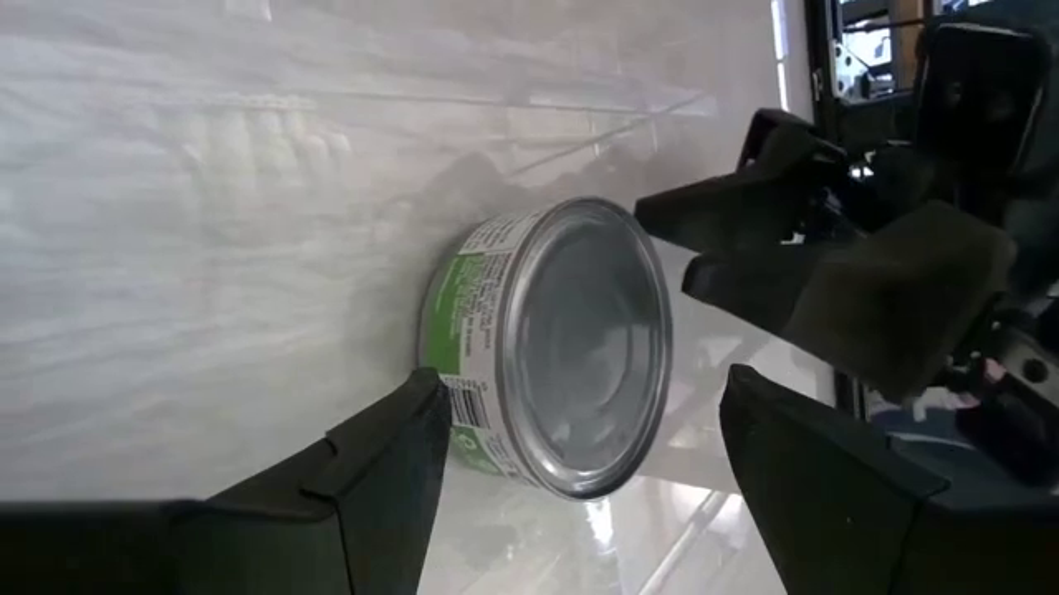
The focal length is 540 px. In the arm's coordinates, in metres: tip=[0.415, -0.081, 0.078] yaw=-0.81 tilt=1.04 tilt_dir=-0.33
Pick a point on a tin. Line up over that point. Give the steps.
Tin: at (571, 349)
Going straight down, the gripper lands at: (500, 390)
Gap right in the image ≈ 0.027 m
Gap up in the image ≈ 0.008 m
Image right, in the arm's axes = (cos(yaw), sin(yaw)) = (cos(-0.81), sin(-0.81)) = (0.689, -0.724)
Image up, in the arm's axes = (-sin(yaw), cos(yaw)) = (0.724, 0.689)
Move = gap right × image right + gap up × image up = 0.027 × (0.689, -0.724) + 0.008 × (0.724, 0.689) = (0.024, -0.014) m
Goal = tip + move = (0.415, -0.081) + (0.024, -0.014) = (0.439, -0.095) m
Distance to move = √(0.024² + (-0.014)²) = 0.028 m
Lined up to begin with (within 0.02 m)? 0.028 ≥ 0.02, so no
